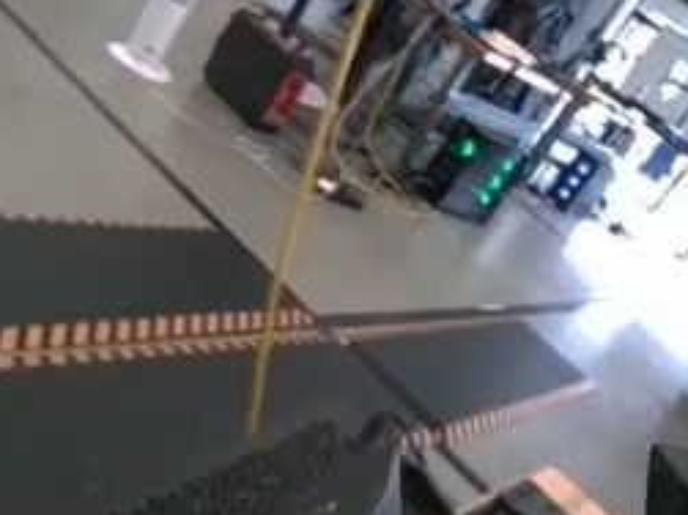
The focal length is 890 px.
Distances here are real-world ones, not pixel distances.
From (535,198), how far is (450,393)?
281.6cm

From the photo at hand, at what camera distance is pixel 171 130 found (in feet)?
11.682

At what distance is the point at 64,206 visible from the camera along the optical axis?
8.505 ft

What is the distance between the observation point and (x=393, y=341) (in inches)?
119.02

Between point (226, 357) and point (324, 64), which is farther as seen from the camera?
point (324, 64)

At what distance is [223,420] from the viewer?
2.098m

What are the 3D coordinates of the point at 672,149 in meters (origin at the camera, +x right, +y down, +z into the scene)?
(1.860, -0.612, 4.925)

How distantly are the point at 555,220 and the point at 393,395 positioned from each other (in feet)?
10.170

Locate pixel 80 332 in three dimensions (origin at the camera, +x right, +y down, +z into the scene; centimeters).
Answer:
(-60.2, 17.9, 211.5)

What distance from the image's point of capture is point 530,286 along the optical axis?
4400 millimetres

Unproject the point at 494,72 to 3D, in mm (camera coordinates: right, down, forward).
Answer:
(833, -1003, 4902)

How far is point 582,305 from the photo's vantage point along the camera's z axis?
15.496 feet

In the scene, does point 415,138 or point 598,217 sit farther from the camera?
point 598,217

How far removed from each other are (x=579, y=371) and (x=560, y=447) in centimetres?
83.6

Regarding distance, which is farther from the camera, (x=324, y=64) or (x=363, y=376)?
(x=324, y=64)

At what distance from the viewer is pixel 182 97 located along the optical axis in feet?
13.047

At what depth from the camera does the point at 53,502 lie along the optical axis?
1.597 m

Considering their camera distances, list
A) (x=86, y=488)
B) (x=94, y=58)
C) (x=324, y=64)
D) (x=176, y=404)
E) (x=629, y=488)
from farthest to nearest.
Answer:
1. (x=324, y=64)
2. (x=94, y=58)
3. (x=629, y=488)
4. (x=176, y=404)
5. (x=86, y=488)

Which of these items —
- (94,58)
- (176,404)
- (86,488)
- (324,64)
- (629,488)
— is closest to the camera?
(86,488)

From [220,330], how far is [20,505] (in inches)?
37.27

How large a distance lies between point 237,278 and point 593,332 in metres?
2.289

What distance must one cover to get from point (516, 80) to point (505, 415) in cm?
249.1

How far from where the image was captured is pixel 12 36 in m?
3.491
